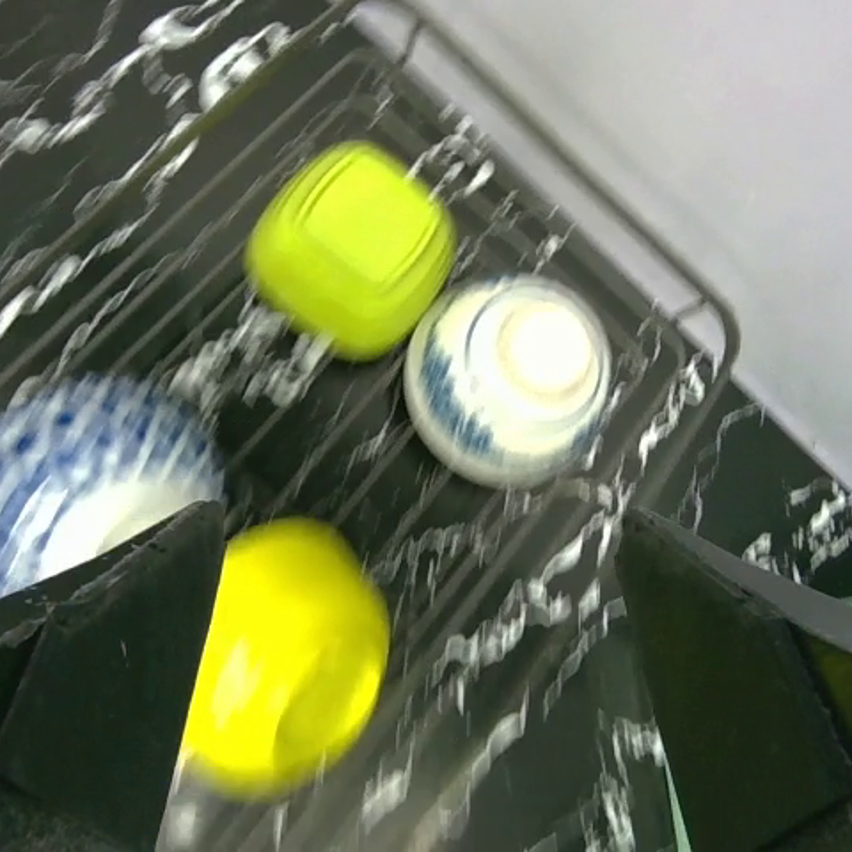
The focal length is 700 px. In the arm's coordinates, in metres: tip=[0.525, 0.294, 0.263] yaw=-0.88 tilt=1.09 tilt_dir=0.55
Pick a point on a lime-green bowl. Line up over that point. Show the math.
Lime-green bowl: pixel (350, 252)
Where the gripper would land: (327, 551)
Offset right in the picture ~ 0.011 m
Offset up in the picture ~ 0.147 m
Picture right, in the arm's axes = (cos(yaw), sin(yaw)) = (cos(-0.88), sin(-0.88)) = (0.637, -0.771)
Picture up, in the arm's axes = (-sin(yaw), cos(yaw)) = (0.771, 0.637)
Move = offset right * picture right + offset up * picture up = 0.011 * (0.637, -0.771) + 0.147 * (0.771, 0.637) = (0.120, 0.085) m
New position = tip + move = (0.525, 0.294) + (0.120, 0.085) = (0.645, 0.379) m
Distance to move = sqrt(0.120**2 + 0.085**2) = 0.147 m
Lined up before moving (within 0.02 m)? 0.147 >= 0.02, so no
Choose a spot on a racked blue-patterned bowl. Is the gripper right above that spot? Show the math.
Racked blue-patterned bowl: pixel (508, 368)
Where the gripper would land: (327, 551)
Offset right in the picture ~ 0.092 m
Offset up in the picture ~ 0.093 m
Picture right, in the arm's axes = (cos(yaw), sin(yaw)) = (cos(-0.88), sin(-0.88)) = (0.637, -0.771)
Picture up, in the arm's axes = (-sin(yaw), cos(yaw)) = (0.771, 0.637)
Move = offset right * picture right + offset up * picture up = 0.092 * (0.637, -0.771) + 0.093 * (0.771, 0.637) = (0.130, -0.012) m
New position = tip + move = (0.525, 0.294) + (0.130, -0.012) = (0.655, 0.282) m
Distance to move = sqrt(0.130**2 + (-0.012)**2) = 0.131 m
Lined up (within 0.02 m)? 0.131 >= 0.02, so no
